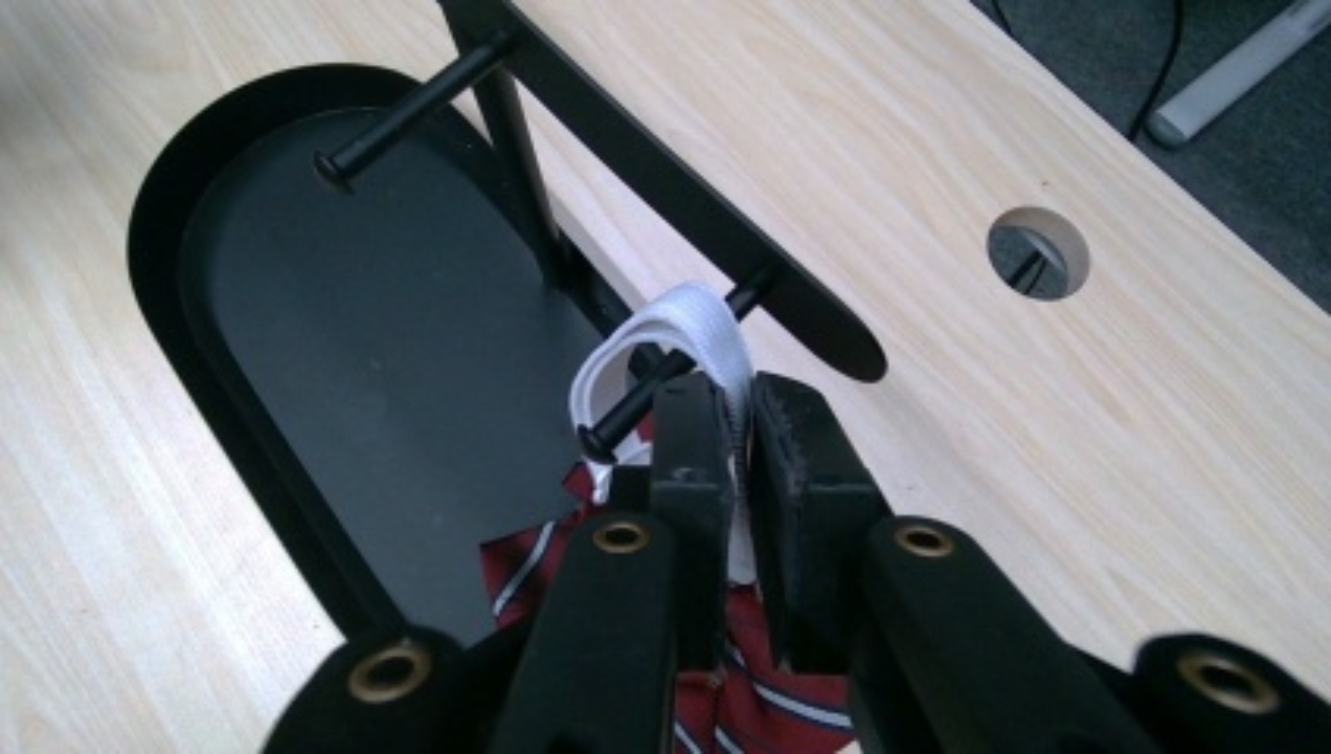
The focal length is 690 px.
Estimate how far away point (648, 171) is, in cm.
11.8
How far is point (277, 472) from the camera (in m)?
0.283
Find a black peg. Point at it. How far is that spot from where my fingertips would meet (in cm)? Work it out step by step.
Where the fingertips would meet: at (718, 416), depth ≈ 11.2 cm
Black peg: at (340, 164), depth ≈ 11.8 cm
Forward = object depth - fingertip depth = 11.8 - 11.2 = 0.6 cm
Right of the fingertips ≈ -6.5 cm
Down from the fingertips ≈ -4.3 cm
Straight-line distance = sqrt(forward^2 + right^2 + down^2) = sqrt(0.6^2 + (-6.5)^2 + (-4.3)^2) = 7.8 cm
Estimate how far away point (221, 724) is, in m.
0.256
